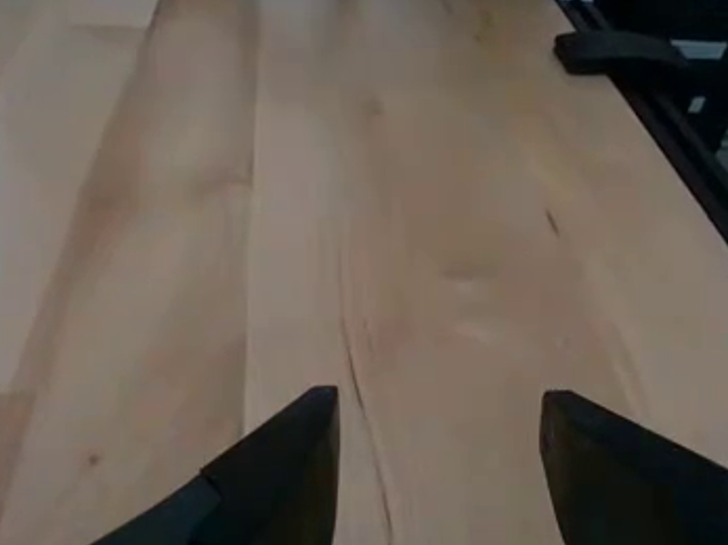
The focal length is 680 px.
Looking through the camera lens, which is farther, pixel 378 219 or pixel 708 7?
pixel 708 7

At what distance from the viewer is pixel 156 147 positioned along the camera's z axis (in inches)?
8.89

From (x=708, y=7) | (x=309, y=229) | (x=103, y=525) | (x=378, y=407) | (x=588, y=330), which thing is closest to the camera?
(x=103, y=525)

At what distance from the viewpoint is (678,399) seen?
0.540 ft

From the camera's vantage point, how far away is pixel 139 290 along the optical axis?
17.8 cm

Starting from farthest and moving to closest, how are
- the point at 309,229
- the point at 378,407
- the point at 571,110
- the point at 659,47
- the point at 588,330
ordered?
1. the point at 659,47
2. the point at 571,110
3. the point at 309,229
4. the point at 588,330
5. the point at 378,407

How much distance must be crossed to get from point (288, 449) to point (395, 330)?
0.096 m

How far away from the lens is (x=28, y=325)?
166mm

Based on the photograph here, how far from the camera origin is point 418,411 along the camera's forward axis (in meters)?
0.156

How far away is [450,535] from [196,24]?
24.3 centimetres

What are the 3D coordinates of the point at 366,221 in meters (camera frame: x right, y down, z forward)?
(0.001, -0.015, 0.206)

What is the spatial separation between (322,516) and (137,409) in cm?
7.8

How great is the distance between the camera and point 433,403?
158 mm

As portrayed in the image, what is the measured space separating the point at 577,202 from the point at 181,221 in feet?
0.412

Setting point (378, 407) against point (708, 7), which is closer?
point (378, 407)

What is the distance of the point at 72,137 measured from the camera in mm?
227

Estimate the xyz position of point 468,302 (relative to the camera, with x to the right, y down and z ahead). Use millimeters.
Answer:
(28, 8, 183)

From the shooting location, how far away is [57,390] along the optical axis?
15.3 centimetres

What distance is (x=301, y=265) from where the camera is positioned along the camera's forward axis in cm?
19.0

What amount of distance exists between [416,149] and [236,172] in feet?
0.205

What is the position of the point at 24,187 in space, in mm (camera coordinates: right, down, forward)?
(-102, -25, 205)

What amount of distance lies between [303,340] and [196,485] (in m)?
0.099
